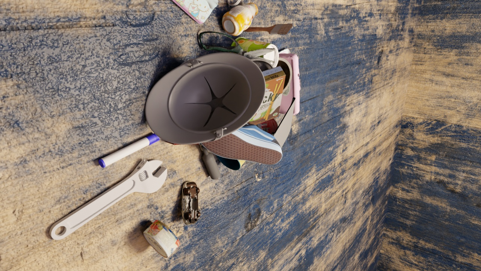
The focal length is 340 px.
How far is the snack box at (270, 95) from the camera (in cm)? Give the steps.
Endpoints: (277, 66), (261, 122)
True span: about 15.2 cm
Span in the image = sqrt((277 - 261)^2 + (122 - 66)^2) = 58 px
Depth = focal length * true span / span in the image = 340 * 15.2 / 58 = 89.1 cm
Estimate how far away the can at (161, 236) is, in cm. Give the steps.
Endpoints: (149, 226), (174, 250)
True span: about 8.5 cm
Span in the image = sqrt((174 - 149)^2 + (250 - 226)^2) = 35 px
Depth = focal length * true span / span in the image = 340 * 8.5 / 35 = 82.6 cm
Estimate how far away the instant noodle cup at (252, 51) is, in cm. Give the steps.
Endpoints: (235, 40), (278, 54)
True span: about 12.3 cm
Span in the image = sqrt((278 - 235)^2 + (54 - 40)^2) = 45 px
Depth = focal length * true span / span in the image = 340 * 12.3 / 45 = 92.9 cm
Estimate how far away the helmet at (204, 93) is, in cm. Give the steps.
Endpoints: (147, 98), (263, 98)
True span: about 26.6 cm
Span in the image = 263 - 147 = 116 px
Depth = focal length * true span / span in the image = 340 * 26.6 / 116 = 78.0 cm
